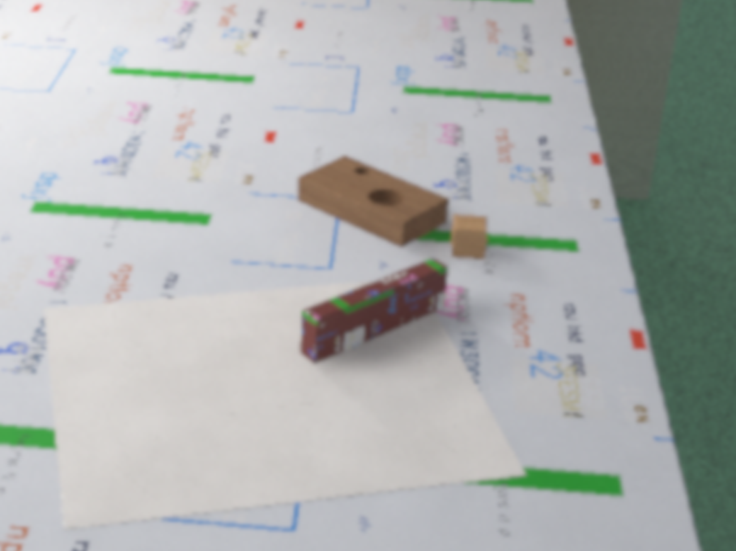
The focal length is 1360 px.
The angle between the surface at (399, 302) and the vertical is 1 deg.
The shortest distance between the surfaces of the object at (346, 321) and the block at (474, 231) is 7.1 cm.
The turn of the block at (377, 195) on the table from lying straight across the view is 40 deg.
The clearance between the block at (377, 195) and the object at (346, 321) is 8.3 cm.
